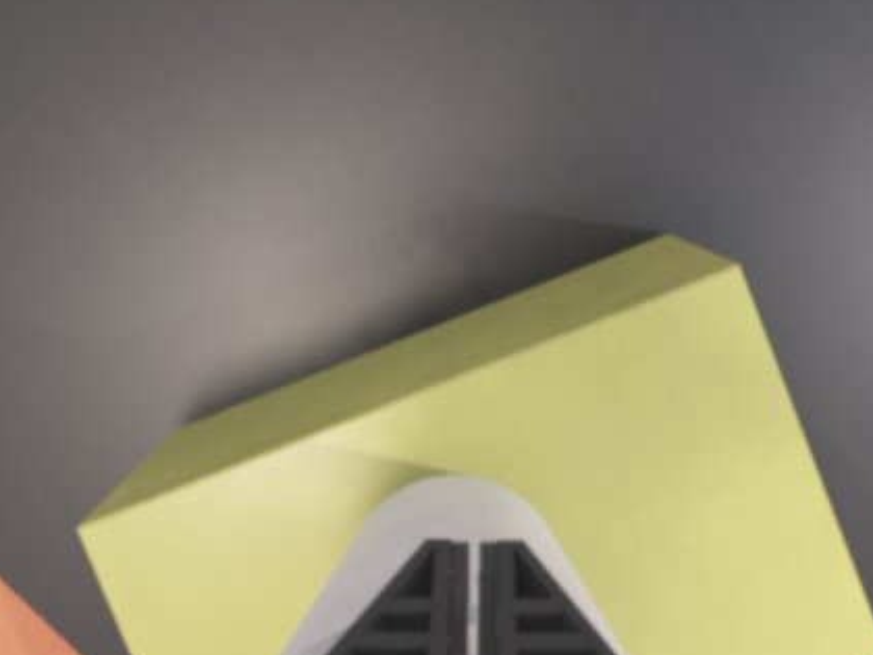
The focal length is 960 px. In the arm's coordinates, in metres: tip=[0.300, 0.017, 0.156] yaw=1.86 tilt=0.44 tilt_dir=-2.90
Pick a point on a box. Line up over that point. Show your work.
Box: pixel (547, 414)
Going straight down, the gripper lands at: (467, 390)
Error right in the image ≈ 0.018 m
Error up in the image ≈ -0.005 m
Image right, in the arm's axes = (cos(yaw), sin(yaw)) = (cos(1.86), sin(1.86)) = (-0.285, 0.958)
Image up, in the arm's axes = (-sin(yaw), cos(yaw)) = (-0.958, -0.285)
Move = error right × image right + error up × image up = 0.018 × (-0.285, 0.958) + (-0.005) × (-0.958, -0.285) = (0.000, 0.019) m
New position = tip + move = (0.300, 0.017) + (0.000, 0.019) = (0.300, 0.036) m
Length of the move = √(0.000² + 0.019²) = 0.019 m
Lined up before the move (within 0.02 m)? 0.019 < 0.02, so yes
